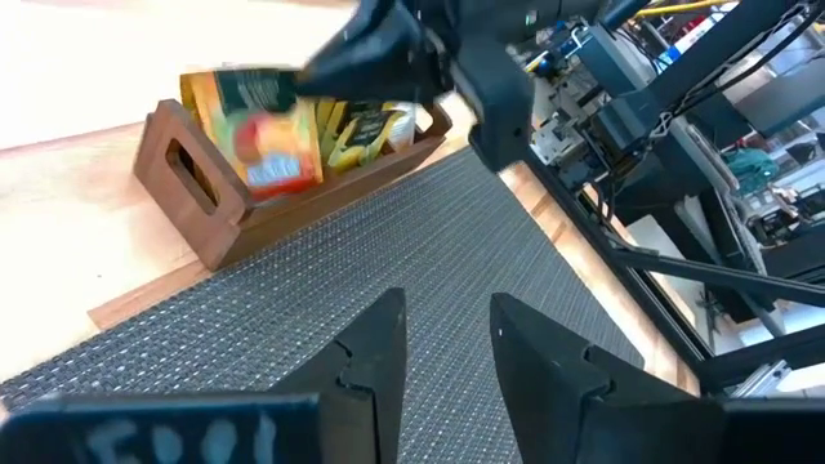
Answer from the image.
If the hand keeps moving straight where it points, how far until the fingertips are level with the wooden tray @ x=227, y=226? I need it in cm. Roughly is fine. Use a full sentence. The along-axis distance from the fingertips to the wooden tray @ x=227, y=226 works out to 11 cm.
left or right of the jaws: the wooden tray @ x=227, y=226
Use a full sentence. To reach the wooden tray @ x=227, y=226, the hand has to go left.
